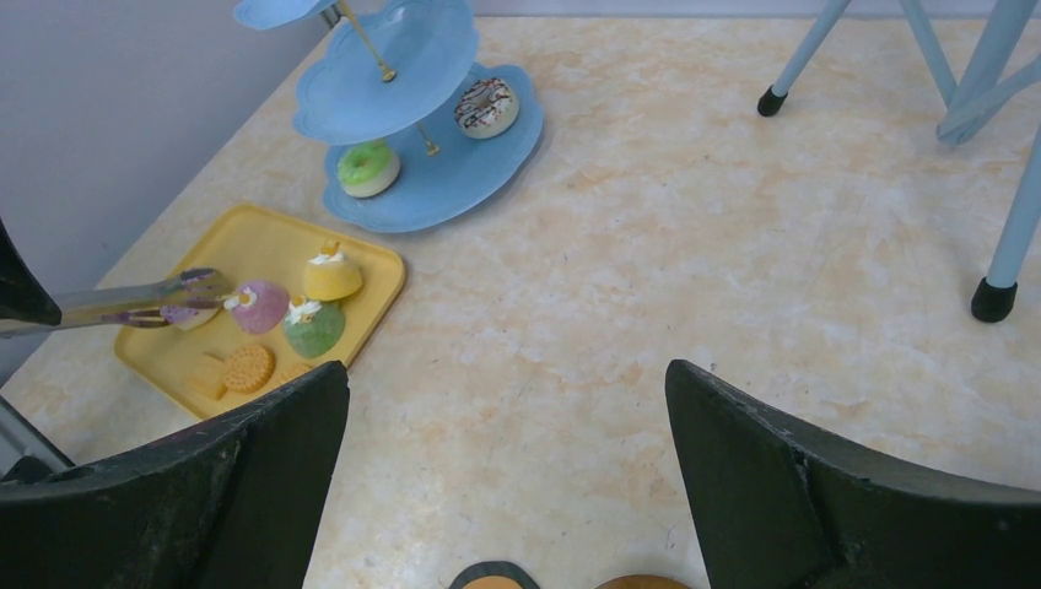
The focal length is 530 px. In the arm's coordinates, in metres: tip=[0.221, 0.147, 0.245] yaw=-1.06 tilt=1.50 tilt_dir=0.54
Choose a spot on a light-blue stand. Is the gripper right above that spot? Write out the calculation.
Light-blue stand: pixel (977, 97)
Going straight down, the gripper lands at: (623, 540)
Error right in the picture ≈ 0.259 m
Error up in the picture ≈ 0.223 m
Picture right, in the arm's axes = (cos(yaw), sin(yaw)) = (cos(-1.06), sin(-1.06)) = (0.489, -0.872)
Picture up, in the arm's axes = (-sin(yaw), cos(yaw)) = (0.872, 0.489)
Move = error right × picture right + error up × picture up = 0.259 × (0.489, -0.872) + 0.223 × (0.872, 0.489) = (0.321, -0.117) m
New position = tip + move = (0.221, 0.147) + (0.321, -0.117) = (0.542, 0.030) m
Length of the move = √(0.321² + (-0.117)²) = 0.342 m
Lined up (within 0.02 m)? 0.342 ≥ 0.02, so no
